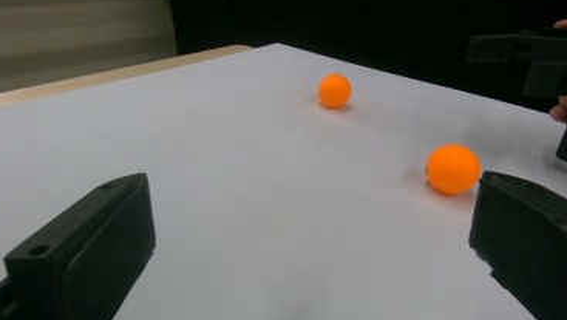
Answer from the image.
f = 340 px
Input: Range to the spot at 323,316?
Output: 17.7 cm
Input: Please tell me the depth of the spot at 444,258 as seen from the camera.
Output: 21.9 cm
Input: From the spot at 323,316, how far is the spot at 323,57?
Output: 49.5 cm
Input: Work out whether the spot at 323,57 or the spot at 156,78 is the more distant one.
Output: the spot at 323,57
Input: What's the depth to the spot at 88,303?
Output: 6.1 cm
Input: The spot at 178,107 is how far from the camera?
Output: 37.6 cm
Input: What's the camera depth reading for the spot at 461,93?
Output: 50.1 cm
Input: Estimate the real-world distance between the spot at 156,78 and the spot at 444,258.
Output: 39.5 cm
